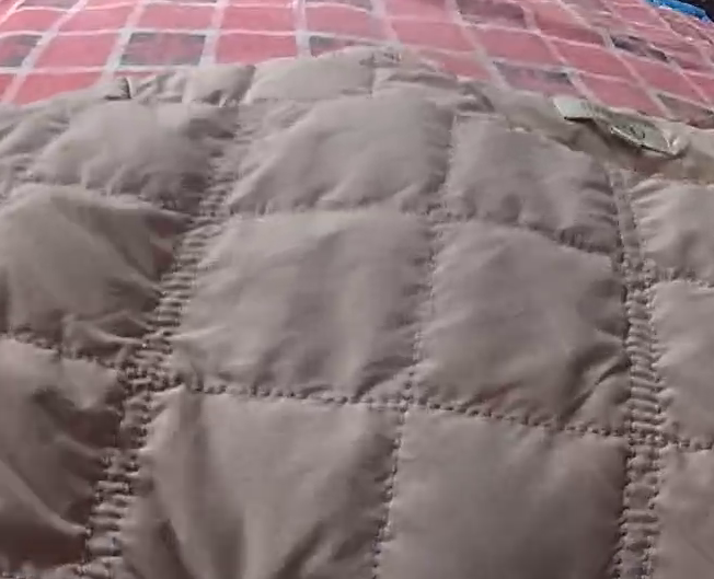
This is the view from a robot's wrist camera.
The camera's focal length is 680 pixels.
[request] Pixel x=352, y=129 — depth? Measure in centimetres. Round it. Digits only.
[reply] 19
[request] I want the one farther from the camera, pixel x=359, y=182 or pixel x=21, y=30.
[reply] pixel x=21, y=30
[request] How far away from the viewer does pixel x=544, y=94 sit? Measure in centimetres. Round it. Digits only.
[reply] 31
[request] Which is farther from the spot the photo was taken from, pixel x=320, y=469 or pixel x=617, y=31?
[reply] pixel x=617, y=31
[request] Compute the depth of pixel x=555, y=30 in camera coordinates. Measure in centimetres. Round it. Digits only.
[reply] 40
